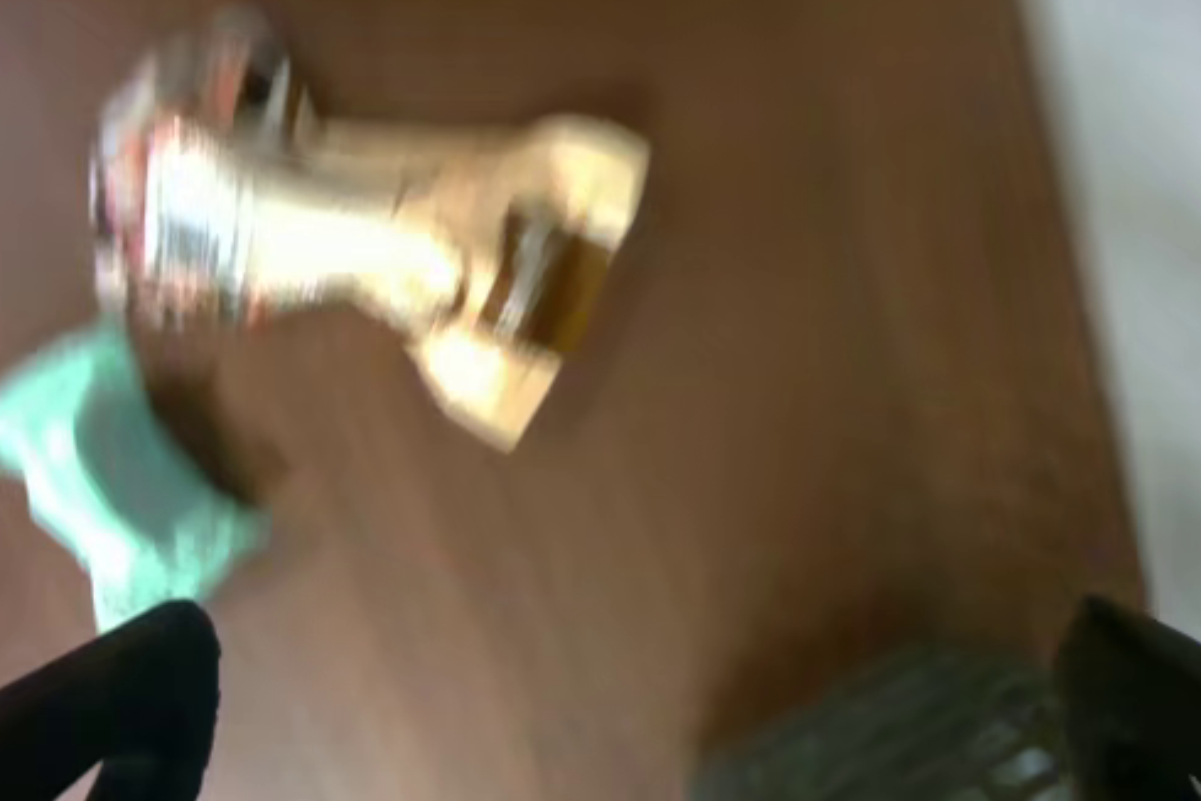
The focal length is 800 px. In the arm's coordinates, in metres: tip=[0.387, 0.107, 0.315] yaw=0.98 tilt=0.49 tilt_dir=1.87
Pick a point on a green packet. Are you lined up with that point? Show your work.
Green packet: pixel (57, 426)
Going straight down, the gripper lands at: (464, 385)
Offset right in the picture ~ -0.157 m
Offset up in the picture ~ -0.009 m
Picture right, in the arm's axes = (cos(yaw), sin(yaw)) = (cos(0.98), sin(0.98)) = (0.557, 0.830)
Picture up, in the arm's axes = (-sin(yaw), cos(yaw)) = (-0.830, 0.557)
Move = offset right * picture right + offset up * picture up = -0.157 * (0.557, 0.830) + (-0.009) * (-0.830, 0.557) = (-0.080, -0.135) m
Goal = tip + move = (0.387, 0.107) + (-0.080, -0.135) = (0.307, -0.028) m
Length of the move = sqrt((-0.080)**2 + (-0.135)**2) = 0.157 m
Lined up (within 0.02 m)? 0.157 >= 0.02, so no
